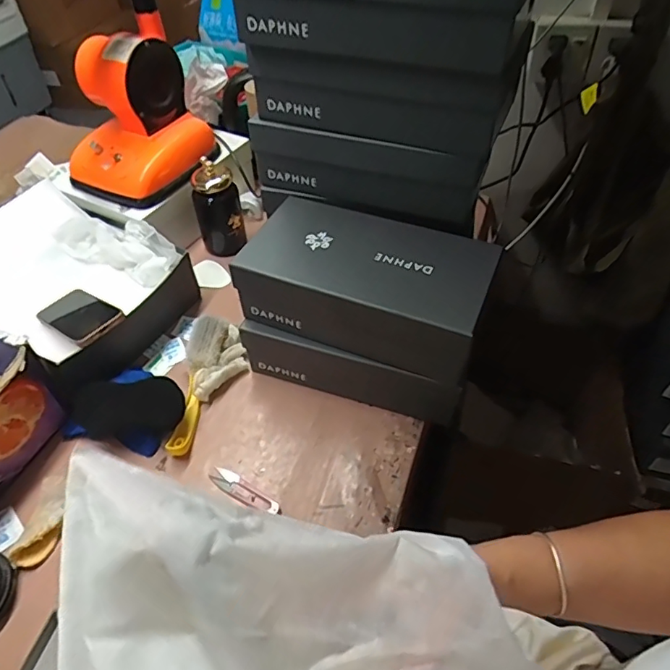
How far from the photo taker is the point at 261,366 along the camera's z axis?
74.1 cm

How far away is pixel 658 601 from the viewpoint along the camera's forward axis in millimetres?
369

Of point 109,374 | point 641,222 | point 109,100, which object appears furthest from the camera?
point 641,222

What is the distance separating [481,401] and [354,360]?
759 millimetres

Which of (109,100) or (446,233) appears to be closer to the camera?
(446,233)

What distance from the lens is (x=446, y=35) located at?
0.50 m

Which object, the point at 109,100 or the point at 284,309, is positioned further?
the point at 109,100

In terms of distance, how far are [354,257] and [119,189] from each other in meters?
0.45

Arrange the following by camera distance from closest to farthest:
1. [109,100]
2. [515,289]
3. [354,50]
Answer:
1. [354,50]
2. [109,100]
3. [515,289]

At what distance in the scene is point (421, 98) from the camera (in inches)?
22.11

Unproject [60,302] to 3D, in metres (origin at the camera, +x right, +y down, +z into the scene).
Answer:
(-0.405, -0.047, 0.760)

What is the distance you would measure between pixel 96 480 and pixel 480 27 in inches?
19.60

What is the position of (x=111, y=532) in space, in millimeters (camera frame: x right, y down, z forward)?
(-133, 118, 307)

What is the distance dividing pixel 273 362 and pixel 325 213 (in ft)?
0.71

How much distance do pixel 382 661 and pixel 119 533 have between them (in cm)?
17.6

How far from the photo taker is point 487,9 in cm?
46.0

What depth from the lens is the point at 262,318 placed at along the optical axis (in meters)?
0.68

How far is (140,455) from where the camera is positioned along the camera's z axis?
676 mm

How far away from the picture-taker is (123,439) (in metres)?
0.67

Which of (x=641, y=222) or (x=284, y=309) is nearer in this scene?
(x=284, y=309)

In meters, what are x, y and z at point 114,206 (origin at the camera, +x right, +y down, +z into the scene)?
(-0.363, -0.212, 0.849)

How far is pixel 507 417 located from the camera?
4.384 feet

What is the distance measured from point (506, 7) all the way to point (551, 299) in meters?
0.70
